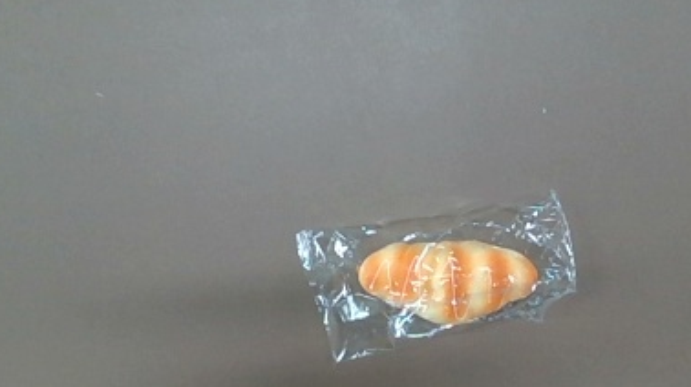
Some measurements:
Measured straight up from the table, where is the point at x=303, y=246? 0.0 centimetres
